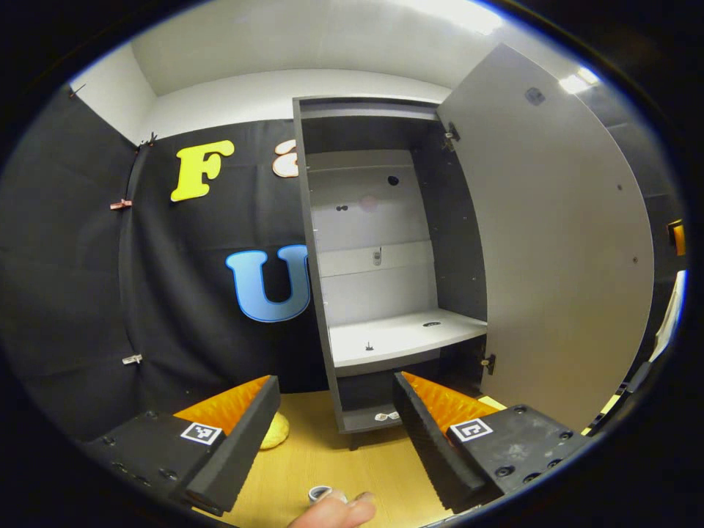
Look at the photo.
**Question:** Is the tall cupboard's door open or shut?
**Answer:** The door is wide open.

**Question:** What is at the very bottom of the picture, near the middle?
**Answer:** Part of a person's hand

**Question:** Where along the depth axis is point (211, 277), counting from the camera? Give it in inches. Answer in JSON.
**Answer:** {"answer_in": 30}

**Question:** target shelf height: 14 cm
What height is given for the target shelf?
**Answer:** The target shelf height is 14 cm.

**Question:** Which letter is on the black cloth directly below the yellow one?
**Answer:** The blue letter U

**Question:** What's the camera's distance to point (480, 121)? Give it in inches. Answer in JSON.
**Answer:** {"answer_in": 13}

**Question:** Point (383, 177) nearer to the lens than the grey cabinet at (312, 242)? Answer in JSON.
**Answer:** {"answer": false}

